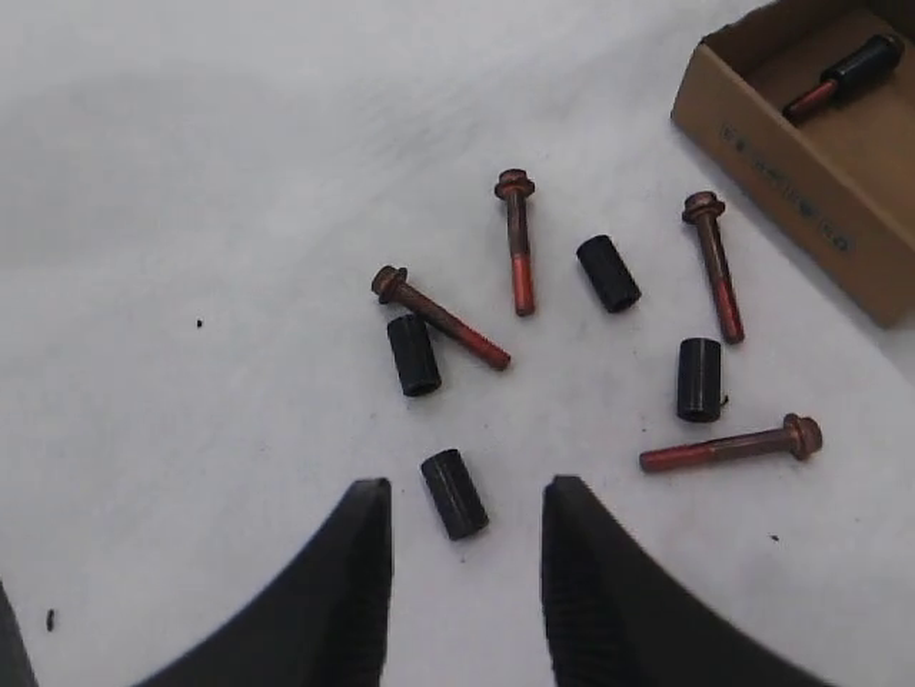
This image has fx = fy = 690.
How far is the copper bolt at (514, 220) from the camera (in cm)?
34.3
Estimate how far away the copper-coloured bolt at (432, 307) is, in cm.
32.1
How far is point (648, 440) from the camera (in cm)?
30.4
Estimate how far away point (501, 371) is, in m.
0.317
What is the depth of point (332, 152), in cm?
36.3
